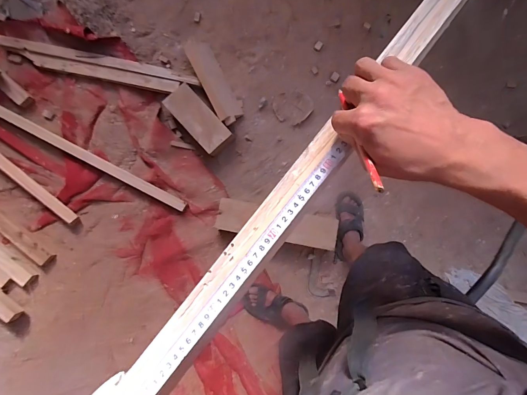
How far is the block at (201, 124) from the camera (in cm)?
119.7
